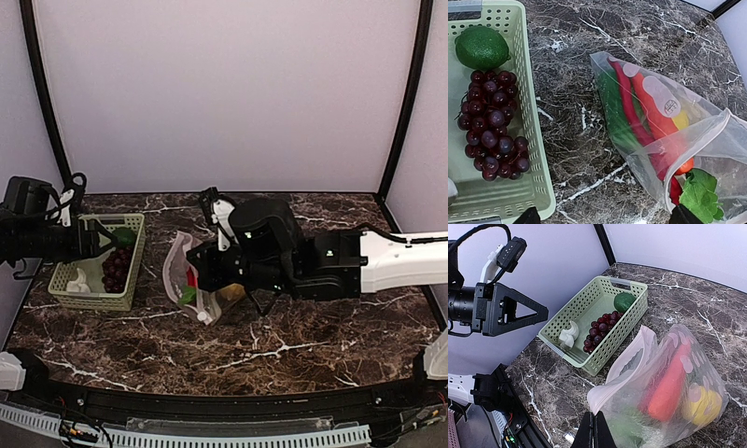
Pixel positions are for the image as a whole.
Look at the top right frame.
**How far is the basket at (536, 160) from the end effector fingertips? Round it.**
about 18 cm

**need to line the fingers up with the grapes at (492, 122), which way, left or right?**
left

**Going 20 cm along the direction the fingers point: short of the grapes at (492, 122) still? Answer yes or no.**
no

